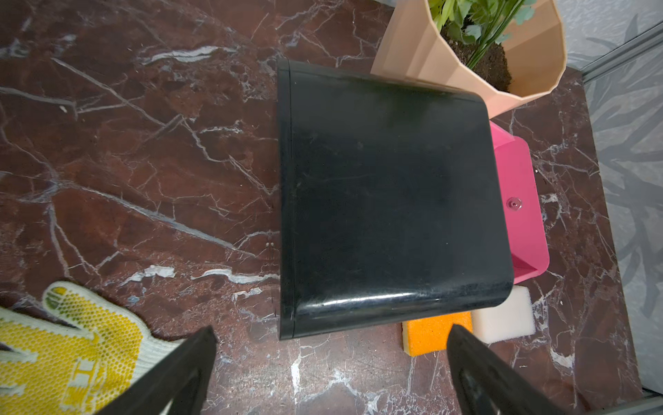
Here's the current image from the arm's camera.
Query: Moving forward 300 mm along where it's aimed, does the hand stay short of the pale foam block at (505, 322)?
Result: no
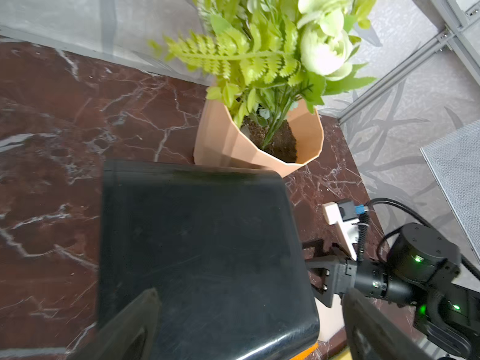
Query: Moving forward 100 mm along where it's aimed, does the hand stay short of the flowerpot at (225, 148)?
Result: yes
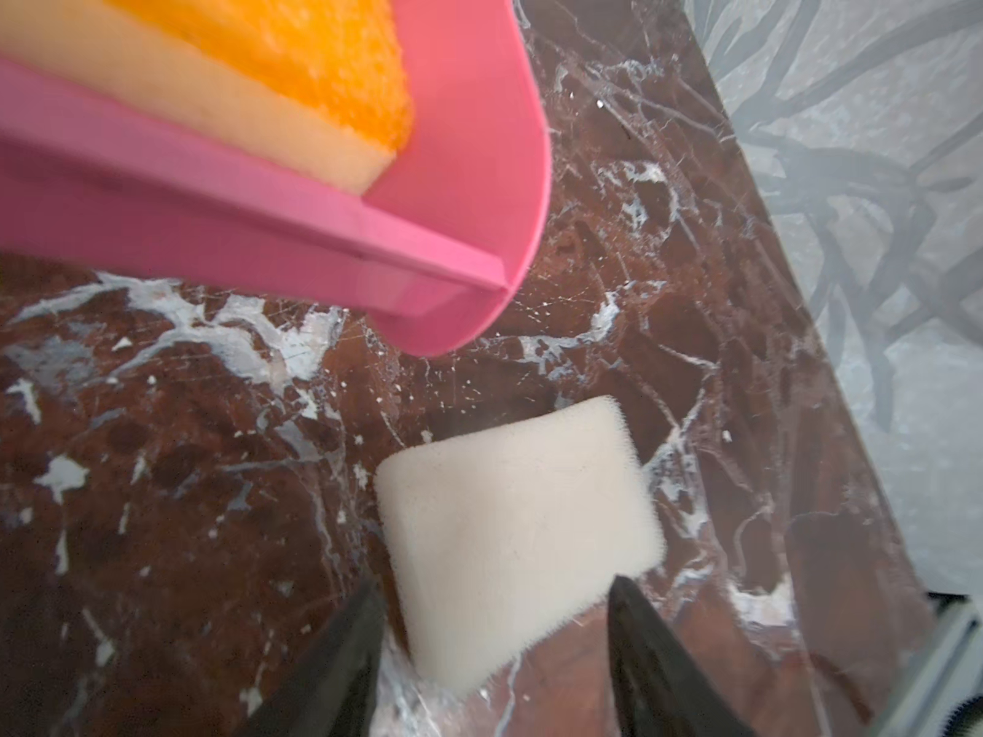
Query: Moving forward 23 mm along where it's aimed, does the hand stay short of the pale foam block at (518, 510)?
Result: yes
